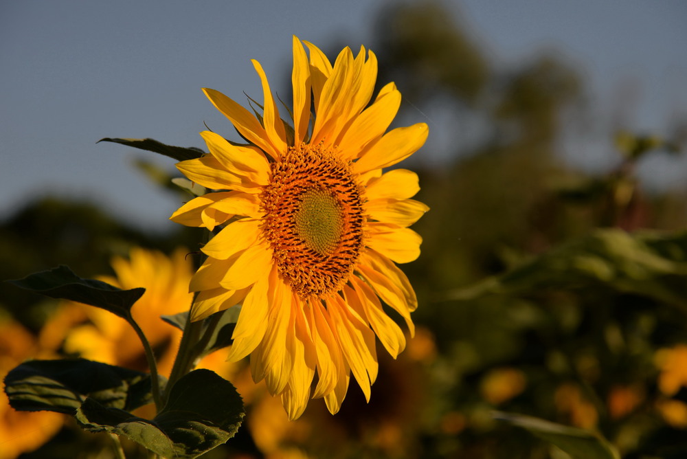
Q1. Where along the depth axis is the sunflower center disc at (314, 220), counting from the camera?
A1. 547 millimeters

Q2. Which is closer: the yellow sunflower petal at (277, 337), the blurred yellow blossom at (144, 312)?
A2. The yellow sunflower petal

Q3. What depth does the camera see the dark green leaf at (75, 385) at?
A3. 523 millimeters

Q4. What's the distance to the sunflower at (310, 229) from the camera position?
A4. 541 millimeters

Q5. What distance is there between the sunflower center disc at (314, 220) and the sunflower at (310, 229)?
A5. 8 millimeters

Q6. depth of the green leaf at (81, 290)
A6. 488 millimeters

